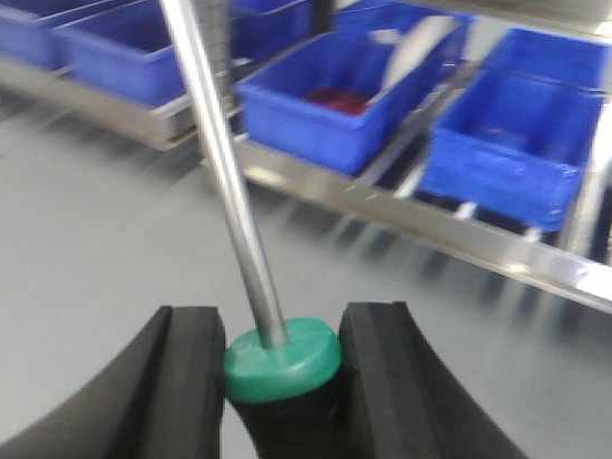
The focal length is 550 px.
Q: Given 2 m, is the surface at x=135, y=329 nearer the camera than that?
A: yes
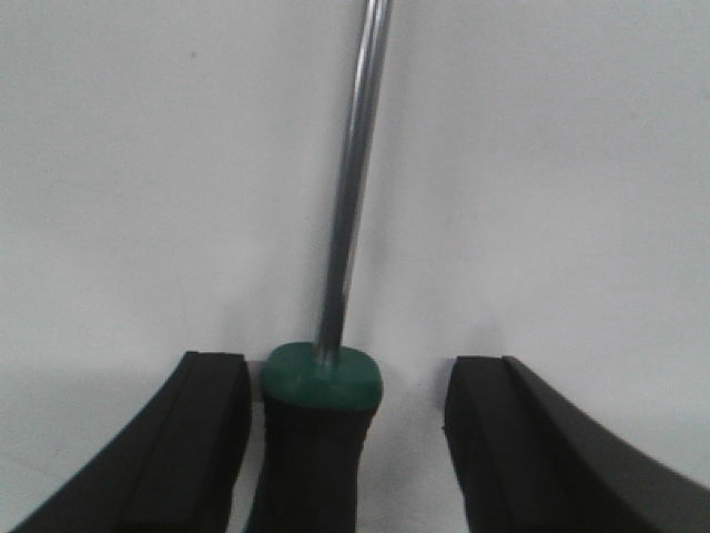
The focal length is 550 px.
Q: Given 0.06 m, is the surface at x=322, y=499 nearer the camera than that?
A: no
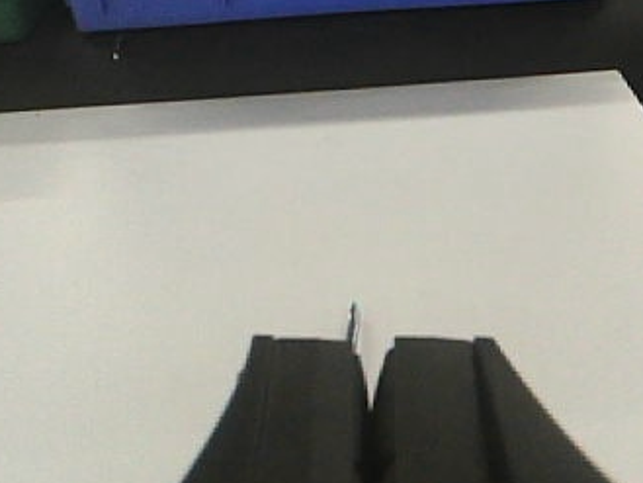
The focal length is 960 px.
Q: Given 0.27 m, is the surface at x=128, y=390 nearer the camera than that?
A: no
